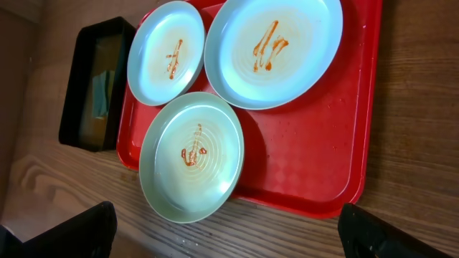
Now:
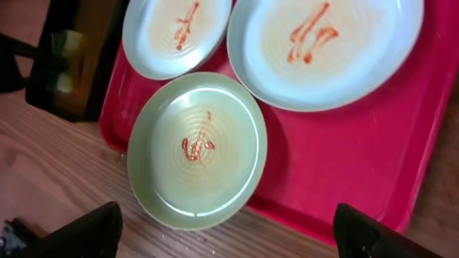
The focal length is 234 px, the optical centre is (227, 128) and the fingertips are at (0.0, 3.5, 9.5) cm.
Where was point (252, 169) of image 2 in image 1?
[237, 164]
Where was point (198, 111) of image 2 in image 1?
[191, 125]
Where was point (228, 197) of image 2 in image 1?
[220, 191]
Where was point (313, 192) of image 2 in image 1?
[288, 175]
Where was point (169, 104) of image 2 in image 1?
[168, 124]
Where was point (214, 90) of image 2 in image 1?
[201, 106]
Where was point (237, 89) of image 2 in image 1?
[218, 102]
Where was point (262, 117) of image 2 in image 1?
[238, 120]
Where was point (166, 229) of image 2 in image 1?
[178, 231]
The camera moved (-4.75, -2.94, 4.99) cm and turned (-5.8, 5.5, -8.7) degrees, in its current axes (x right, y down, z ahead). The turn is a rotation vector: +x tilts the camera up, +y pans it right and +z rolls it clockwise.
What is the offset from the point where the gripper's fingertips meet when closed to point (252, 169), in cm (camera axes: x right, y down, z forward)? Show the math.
Same point in image 1: (237, 164)
Lens distortion: small
Corrected for the turn = (237, 164) rotated by (5.8, -5.5, 8.7) degrees = (211, 140)
Shift in x = 211 - 252 = -41 px
Pixels from centre = 211 - 227 = -16 px
Depth = (focal length * move right - pixels from centre * move ahead) / shift = (234 * (-4.75) - (-16) * 4.99) / (-41) = (-1111.5 - (-79.84)) / (-41) = -1031.66 / (-41) = 25.2 cm
Right of the camera = (x - centre x) * depth / focal length = (252 - 227) * 25.2 / 234 = 2.7 cm
Down from the camera = (y - centre y) * depth / focal length = (169 - 128) * 25.2 / 234 = 4.4 cm
From the fingertips = (right, down, depth) - fingertips = (2.7, 4.4, 25.2) - (0.0, 3.5, 9.5) = (2.7, 0.9, 15.7) cm
Between the fingers? no
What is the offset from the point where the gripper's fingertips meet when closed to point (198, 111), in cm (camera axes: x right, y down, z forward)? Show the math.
Same point in image 1: (191, 125)
Lens distortion: small
Corrected for the turn = (191, 125) rotated by (5.8, -5.5, 8.7) degrees = (170, 94)
Shift in x = 170 - 198 = -28 px
Pixels from centre = 170 - 227 = -57 px
Depth = (focal length * move right - pixels from centre * move ahead) / shift = (234 * (-4.75) - (-57) * 4.99) / (-28) = (-1111.5 - (-284.43)) / (-28) = -827.07 / (-28) = 29.5 cm
Right of the camera = (x - centre x) * depth / focal length = (198 - 227) * 29.5 / 234 = -3.7 cm
Down from the camera = (y - centre y) * depth / focal length = (111 - 128) * 29.5 / 234 = -2.1 cm
From the fingertips = (right, down, depth) - fingertips = (-3.7, -2.1, 29.5) - (0.0, 3.5, 9.5) = (-3.7, -5.6, 20.0) cm
Between the fingers? no
